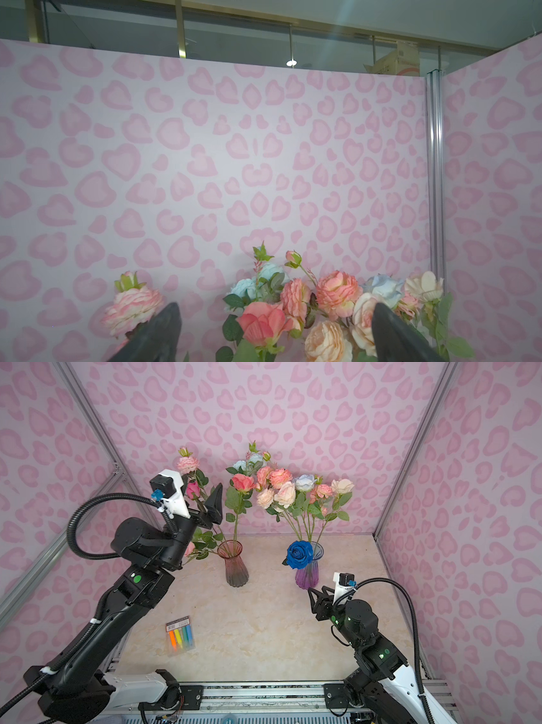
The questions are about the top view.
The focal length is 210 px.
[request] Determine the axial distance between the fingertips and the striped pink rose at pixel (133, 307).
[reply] 140 mm
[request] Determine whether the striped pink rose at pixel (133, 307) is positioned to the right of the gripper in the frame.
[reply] no
